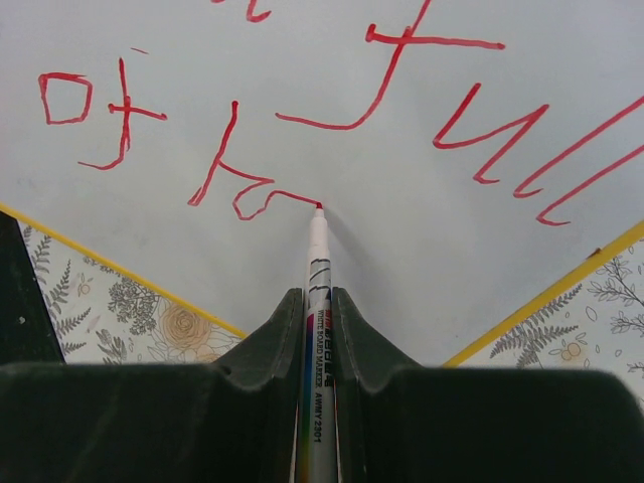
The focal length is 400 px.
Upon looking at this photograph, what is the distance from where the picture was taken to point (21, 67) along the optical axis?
7.21 inches

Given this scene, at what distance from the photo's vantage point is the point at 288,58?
0.151m

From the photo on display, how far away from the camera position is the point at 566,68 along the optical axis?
130mm

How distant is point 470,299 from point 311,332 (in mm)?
104

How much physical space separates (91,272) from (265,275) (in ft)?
0.590

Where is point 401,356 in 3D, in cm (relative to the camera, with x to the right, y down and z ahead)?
(1.8, 2.4, 8.7)

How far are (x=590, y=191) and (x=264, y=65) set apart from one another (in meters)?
0.135

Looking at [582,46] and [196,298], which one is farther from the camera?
[196,298]

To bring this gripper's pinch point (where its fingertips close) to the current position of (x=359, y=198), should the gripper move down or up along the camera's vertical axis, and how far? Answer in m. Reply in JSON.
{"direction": "up", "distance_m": 0.040}

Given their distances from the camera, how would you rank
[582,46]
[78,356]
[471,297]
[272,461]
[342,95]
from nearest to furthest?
[272,461] < [582,46] < [342,95] < [471,297] < [78,356]

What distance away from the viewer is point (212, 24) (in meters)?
0.150

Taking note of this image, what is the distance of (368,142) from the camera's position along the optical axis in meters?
0.162

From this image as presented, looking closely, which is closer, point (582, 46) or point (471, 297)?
point (582, 46)

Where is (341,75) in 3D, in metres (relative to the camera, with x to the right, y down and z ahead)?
(0.007, -0.064, 0.149)

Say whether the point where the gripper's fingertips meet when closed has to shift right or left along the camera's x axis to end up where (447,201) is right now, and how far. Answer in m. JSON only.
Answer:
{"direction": "right", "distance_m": 0.054}

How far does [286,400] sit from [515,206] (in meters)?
0.129

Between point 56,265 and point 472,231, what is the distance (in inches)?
12.58

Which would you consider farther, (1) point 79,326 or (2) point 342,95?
(1) point 79,326

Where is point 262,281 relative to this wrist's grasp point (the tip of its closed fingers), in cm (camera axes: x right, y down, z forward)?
(-3.3, 0.1, 7.5)

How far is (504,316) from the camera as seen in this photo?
0.634 feet

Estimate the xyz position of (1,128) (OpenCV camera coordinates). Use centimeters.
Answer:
(-16.9, -6.2, 20.5)

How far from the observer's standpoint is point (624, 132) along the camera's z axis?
13.6cm

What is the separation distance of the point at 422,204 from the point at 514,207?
0.037m

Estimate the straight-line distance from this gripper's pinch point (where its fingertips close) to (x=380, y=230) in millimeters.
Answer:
52

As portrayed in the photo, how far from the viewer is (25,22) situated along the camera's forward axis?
170 millimetres

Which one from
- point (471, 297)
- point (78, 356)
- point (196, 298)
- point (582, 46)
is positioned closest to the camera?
point (582, 46)

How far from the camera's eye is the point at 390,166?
0.165 m
